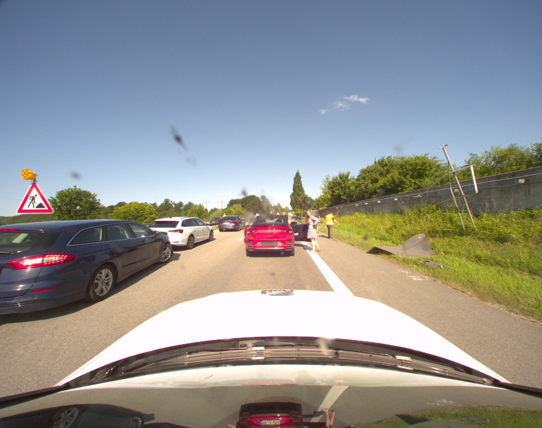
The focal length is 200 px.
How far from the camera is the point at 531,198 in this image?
22.8 ft

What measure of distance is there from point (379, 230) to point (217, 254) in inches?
399

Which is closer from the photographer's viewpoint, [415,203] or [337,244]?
[337,244]

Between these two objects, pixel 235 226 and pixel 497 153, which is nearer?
pixel 497 153

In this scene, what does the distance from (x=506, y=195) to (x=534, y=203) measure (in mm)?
905

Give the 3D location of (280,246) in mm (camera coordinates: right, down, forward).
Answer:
(191, 1116, 6872)

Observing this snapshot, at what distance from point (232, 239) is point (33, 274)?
987cm

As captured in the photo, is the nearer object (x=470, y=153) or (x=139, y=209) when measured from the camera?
(x=470, y=153)

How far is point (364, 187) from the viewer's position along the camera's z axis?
2061 cm

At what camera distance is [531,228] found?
238 inches

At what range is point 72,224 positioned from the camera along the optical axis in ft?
11.5

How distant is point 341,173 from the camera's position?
29.8 metres

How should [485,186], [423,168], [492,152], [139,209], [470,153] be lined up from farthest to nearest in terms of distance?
[139,209], [423,168], [470,153], [492,152], [485,186]

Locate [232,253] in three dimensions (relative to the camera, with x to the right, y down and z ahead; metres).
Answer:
(-1.67, 1.59, 8.01)

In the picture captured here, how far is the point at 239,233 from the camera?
17158 mm

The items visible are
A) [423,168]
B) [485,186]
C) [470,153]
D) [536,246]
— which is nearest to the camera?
[536,246]

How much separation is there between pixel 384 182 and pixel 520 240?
12.9 metres

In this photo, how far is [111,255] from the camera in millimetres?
3974

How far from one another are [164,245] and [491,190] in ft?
41.5

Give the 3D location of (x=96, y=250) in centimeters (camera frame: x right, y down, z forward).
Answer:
(-321, 67, 365)

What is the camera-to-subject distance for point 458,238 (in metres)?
7.76

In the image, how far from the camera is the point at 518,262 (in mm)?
5380

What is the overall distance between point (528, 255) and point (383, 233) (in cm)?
662
